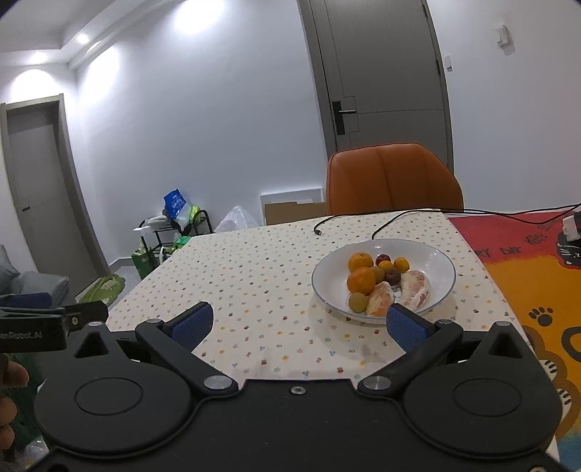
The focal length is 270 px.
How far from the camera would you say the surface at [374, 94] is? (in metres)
1.560 m.
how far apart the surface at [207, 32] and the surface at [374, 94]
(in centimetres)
I get 133.1 cm.
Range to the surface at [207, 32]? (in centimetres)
Close to 150.6 cm.
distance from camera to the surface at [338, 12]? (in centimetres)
Maybe 134.3 cm.
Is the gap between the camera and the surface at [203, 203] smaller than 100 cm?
No
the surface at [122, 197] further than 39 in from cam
Yes
